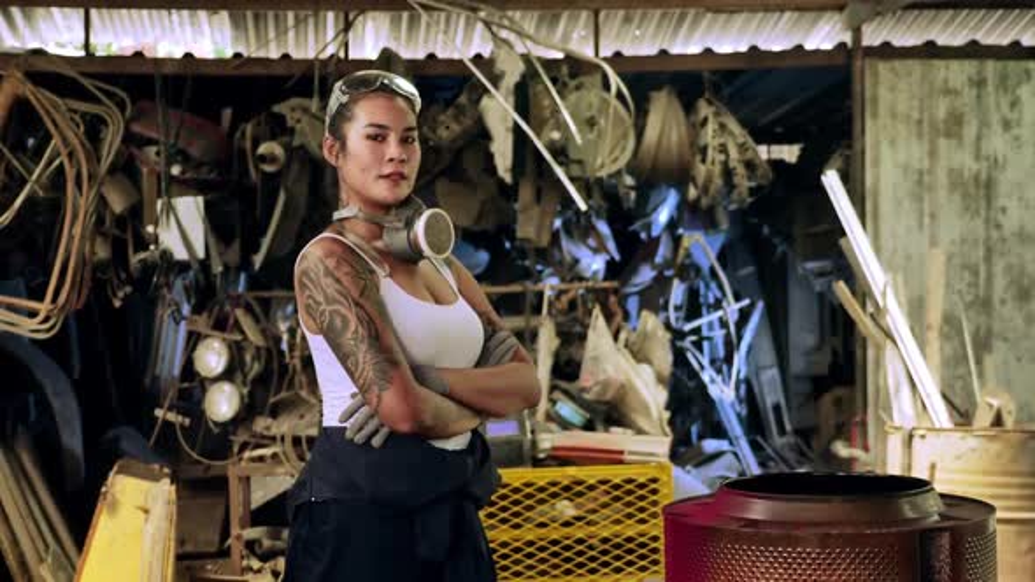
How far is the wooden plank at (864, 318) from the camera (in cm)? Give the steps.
Opposite edges: (832, 282), (884, 346)
Physical span ≈ 34.3 cm
Span in the image = √((884 − 832)² + (346 − 282)²) = 82 px
Focal length ≈ 1440 px
Depth = focal length × physical span ÷ span in the image = 1440 × 34.3 ÷ 82 = 602.3 cm
